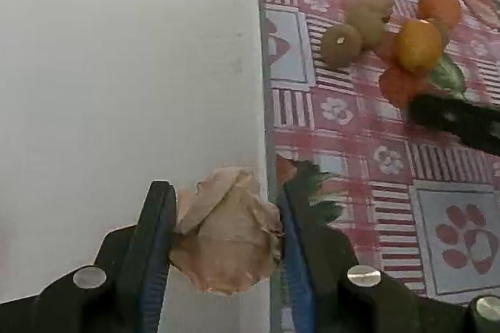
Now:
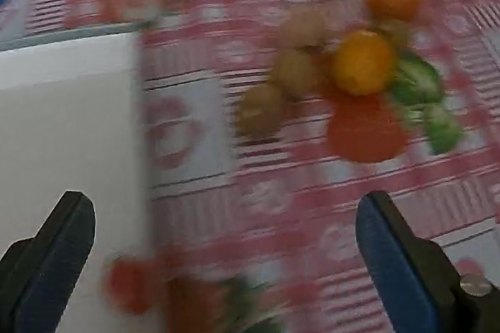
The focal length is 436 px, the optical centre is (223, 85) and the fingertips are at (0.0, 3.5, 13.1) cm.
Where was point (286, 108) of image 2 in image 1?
[356, 53]
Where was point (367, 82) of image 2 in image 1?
[418, 56]
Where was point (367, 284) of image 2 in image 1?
[404, 198]
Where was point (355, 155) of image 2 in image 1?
[400, 105]
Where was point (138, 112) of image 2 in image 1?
[256, 11]
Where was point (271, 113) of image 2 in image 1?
[349, 50]
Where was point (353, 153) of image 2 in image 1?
[399, 103]
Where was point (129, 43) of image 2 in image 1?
out of view
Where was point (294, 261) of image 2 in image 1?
[353, 163]
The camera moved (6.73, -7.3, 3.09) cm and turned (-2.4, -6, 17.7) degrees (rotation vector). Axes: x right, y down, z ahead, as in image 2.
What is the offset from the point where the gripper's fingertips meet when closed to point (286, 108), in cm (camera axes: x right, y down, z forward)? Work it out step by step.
Same point in image 1: (356, 53)
Lens distortion: small
With the camera's turn undone = (356, 53) rotated by (2.4, 6, -17.7) degrees = (388, -15)
Disparity in y = -15 − 108 = -123 px
Pixels from centre = -15 − 85 = -100 px
Depth = (focal length × move down − pixels from centre × move ahead) / disparity = (436 × (-7.3) − (-100) × 3.09) / (-123) = (-3182.8 − (-309)) / (-123) = -2873.8 / (-123) = 23.4 cm
Right of the camera = (x − centre x) × depth / focal length = (286 − 223) × 23.4 / 436 = 3.4 cm
Down from the camera = (y − centre y) × depth / focal length = (108 − 85) × 23.4 / 436 = 1.2 cm
Offset = (right, down, depth) − fingertips = (3.4, 1.2, 23.4) − (0.0, 3.5, 13.1) = (3.4, -2.3, 10.3) cm
Between the fingers? no
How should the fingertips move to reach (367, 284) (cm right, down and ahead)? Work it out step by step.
Same point in image 1: (404, 198)
Lens distortion: too large to triangulate
Depth by eye ≈ 17.2 cm
Right of the camera ≈ 6.4 cm
Down from the camera ≈ 8.9 cm
Offset = (right, down, depth) − fingertips = (6.4, 8.9, 17.2) − (0.0, 3.5, 13.1) = (6.4, 5.4, 4.1) cm
Between the fingers? no
